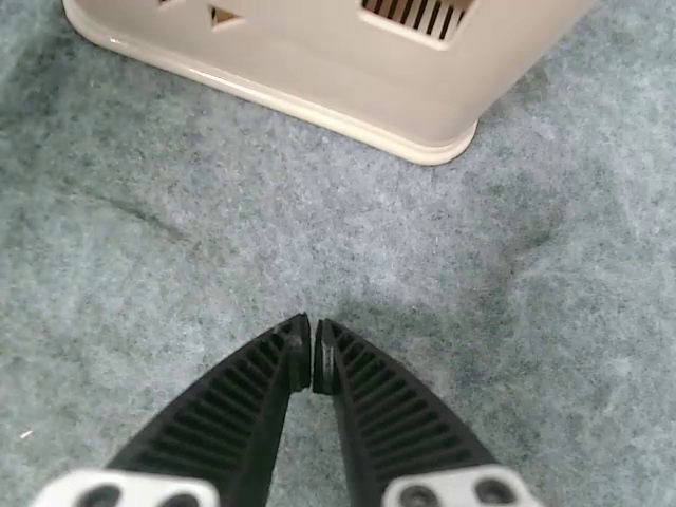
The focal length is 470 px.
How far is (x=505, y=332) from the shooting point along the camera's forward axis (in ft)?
0.513

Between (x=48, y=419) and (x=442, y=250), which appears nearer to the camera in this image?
(x=48, y=419)

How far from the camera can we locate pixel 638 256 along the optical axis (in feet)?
0.557

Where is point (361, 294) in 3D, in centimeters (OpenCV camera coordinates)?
(0.4, 1.3, 15.3)

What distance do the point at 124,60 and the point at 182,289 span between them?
0.079 metres

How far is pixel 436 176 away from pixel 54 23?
0.135 metres

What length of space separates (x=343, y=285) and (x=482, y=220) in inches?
2.13

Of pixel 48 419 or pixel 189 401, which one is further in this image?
pixel 48 419

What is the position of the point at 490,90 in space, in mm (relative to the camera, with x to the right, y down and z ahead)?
(37, -43, 126)

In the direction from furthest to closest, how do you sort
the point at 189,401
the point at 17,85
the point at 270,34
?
1. the point at 17,85
2. the point at 270,34
3. the point at 189,401

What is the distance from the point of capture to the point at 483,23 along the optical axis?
0.102 metres

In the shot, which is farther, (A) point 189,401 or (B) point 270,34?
(B) point 270,34

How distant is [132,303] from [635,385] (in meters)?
0.163

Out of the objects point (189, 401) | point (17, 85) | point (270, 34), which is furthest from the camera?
point (17, 85)

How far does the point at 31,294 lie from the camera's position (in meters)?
0.137

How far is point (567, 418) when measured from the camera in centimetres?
15.3

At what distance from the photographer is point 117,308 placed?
5.49 inches

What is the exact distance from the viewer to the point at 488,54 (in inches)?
4.36

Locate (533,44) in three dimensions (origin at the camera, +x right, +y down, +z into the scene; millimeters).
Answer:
(41, -46, 106)

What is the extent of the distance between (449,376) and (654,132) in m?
0.124

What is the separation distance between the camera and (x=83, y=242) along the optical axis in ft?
0.466

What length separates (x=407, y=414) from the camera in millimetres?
92

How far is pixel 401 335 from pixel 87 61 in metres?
0.134
